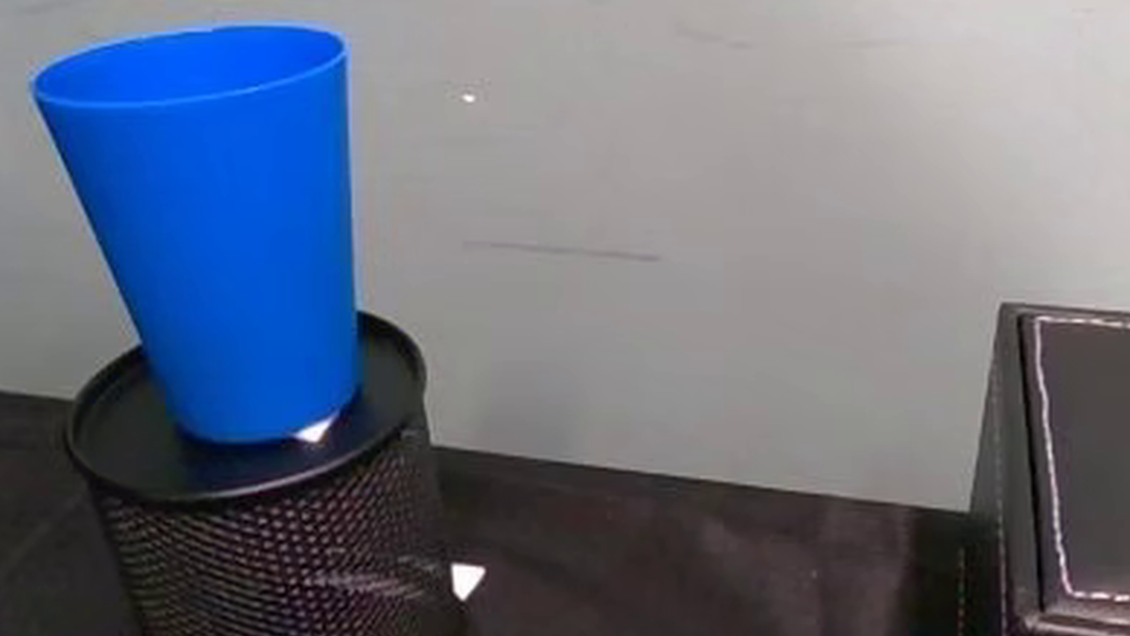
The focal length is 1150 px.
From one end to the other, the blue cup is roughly 9 centimetres.
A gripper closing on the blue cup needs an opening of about 5 centimetres.
